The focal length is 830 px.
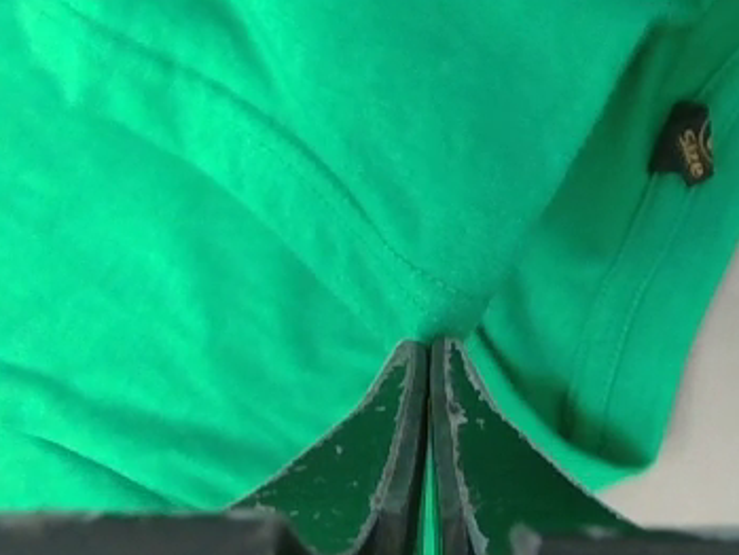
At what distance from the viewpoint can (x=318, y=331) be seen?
0.233m

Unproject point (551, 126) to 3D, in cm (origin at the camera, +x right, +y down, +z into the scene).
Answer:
(3.8, -3.1, 16.8)

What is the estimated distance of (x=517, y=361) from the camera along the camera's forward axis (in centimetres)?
21.4

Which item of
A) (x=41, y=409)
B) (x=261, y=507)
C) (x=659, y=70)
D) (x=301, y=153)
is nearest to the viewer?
(x=261, y=507)

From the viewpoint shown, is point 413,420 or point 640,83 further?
point 640,83

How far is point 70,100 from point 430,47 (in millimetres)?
113

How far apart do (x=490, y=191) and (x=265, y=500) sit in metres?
0.103

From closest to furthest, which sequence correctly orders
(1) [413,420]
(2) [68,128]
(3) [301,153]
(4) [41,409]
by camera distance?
(1) [413,420] < (3) [301,153] < (2) [68,128] < (4) [41,409]

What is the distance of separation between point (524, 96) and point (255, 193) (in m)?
0.080

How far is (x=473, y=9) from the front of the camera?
0.172 m

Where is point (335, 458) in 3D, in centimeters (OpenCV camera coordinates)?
(-0.4, 2.0, 9.3)

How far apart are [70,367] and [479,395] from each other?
183 mm

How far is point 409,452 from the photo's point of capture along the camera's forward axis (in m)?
0.096

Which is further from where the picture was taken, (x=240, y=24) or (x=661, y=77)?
(x=240, y=24)

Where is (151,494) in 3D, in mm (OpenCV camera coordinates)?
(-68, 68, 270)

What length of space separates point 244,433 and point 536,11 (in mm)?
149

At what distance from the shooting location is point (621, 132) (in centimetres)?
18.8

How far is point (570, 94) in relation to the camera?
0.548 ft

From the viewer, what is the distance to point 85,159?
24.0 centimetres

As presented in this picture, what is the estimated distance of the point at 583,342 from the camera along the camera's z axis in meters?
0.208

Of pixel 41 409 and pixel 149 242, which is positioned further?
pixel 41 409

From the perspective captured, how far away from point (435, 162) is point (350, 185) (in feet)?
0.082

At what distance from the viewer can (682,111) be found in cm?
18.0
